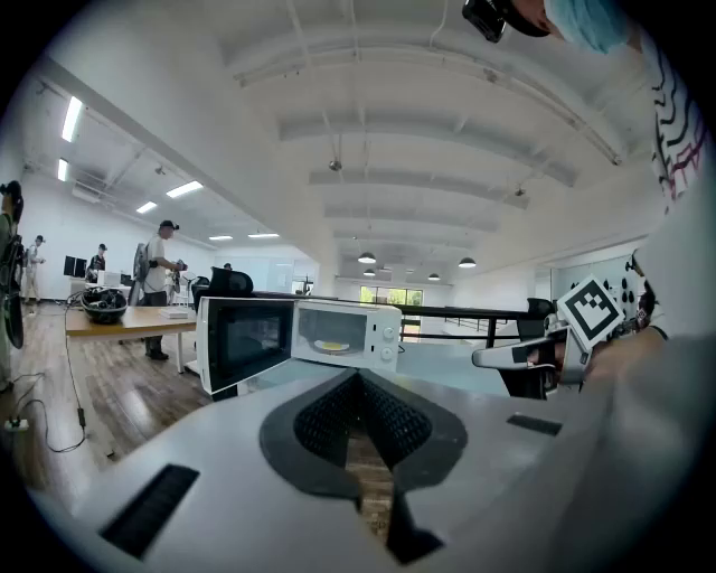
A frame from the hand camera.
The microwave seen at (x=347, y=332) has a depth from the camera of 91.1 centimetres.
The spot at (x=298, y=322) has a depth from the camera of 67.4 centimetres.
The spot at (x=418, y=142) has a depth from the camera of 233.8 centimetres.
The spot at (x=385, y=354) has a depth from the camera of 57.4 centimetres.
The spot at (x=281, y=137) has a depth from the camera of 216.4 centimetres.
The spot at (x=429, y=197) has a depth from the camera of 366.3 centimetres.
